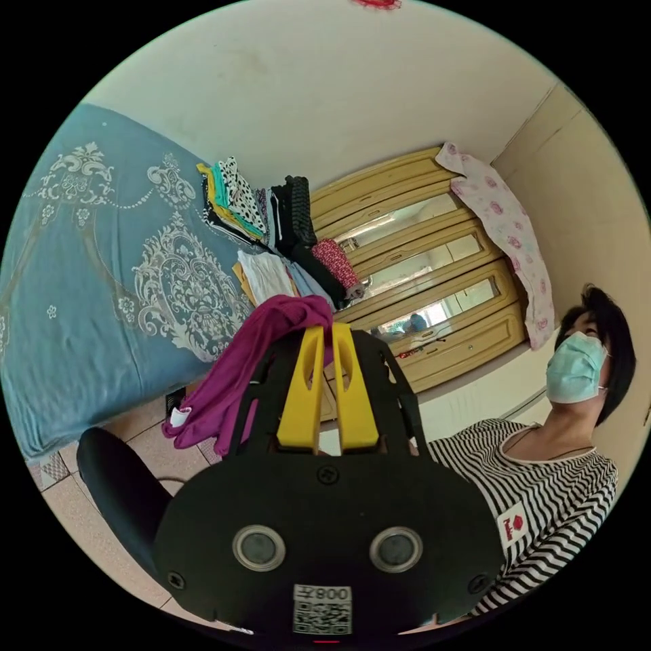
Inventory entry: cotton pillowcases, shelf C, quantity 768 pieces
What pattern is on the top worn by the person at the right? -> Stripes
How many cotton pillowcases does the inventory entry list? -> 768 pieces
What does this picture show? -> A fisheye view of a bedroom where a black gripper with yellow fingers holds purple fabric near a bed with folded clothes, a wooden wardrobe and a masked person.
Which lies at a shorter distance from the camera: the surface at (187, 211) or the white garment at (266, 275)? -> The surface at (187, 211)
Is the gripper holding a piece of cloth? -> Yes, a purple one.
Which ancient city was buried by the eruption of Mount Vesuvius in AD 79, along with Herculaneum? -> Pompeii
